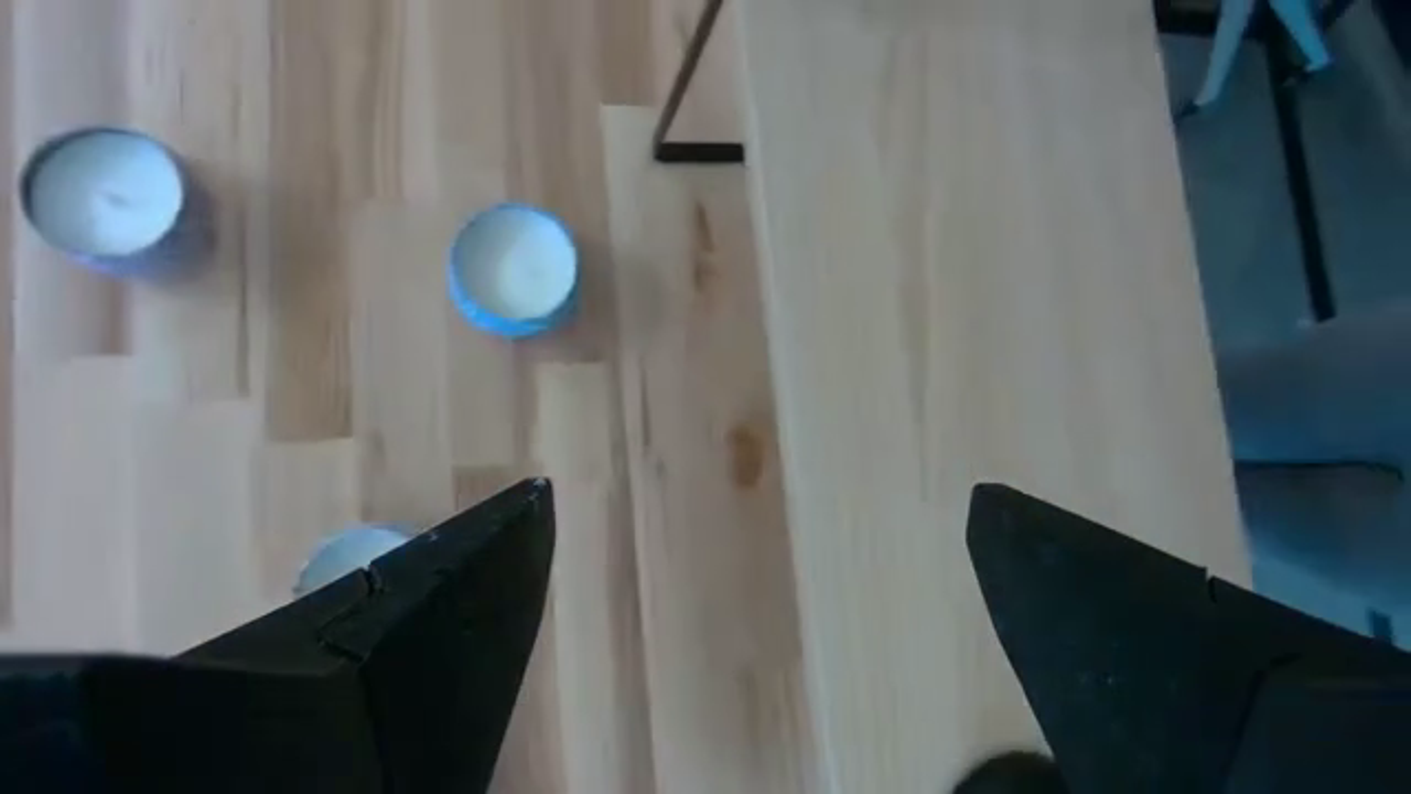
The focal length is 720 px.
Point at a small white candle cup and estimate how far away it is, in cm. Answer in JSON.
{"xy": [512, 267], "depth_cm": 34.7}
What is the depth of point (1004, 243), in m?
0.28
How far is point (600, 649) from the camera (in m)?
0.36
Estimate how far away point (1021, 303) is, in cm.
28.0
